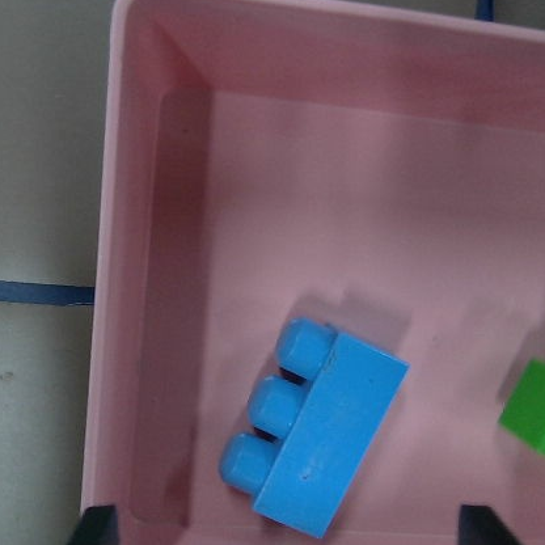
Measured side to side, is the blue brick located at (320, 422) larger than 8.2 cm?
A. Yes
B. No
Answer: B. No
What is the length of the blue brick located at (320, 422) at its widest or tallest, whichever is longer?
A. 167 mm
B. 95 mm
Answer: B. 95 mm
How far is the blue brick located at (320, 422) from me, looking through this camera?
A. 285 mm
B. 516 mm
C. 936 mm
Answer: A. 285 mm
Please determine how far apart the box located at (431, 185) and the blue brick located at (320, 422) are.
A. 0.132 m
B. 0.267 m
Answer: A. 0.132 m
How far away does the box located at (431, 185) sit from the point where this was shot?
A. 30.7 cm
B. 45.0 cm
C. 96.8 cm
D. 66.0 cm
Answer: A. 30.7 cm
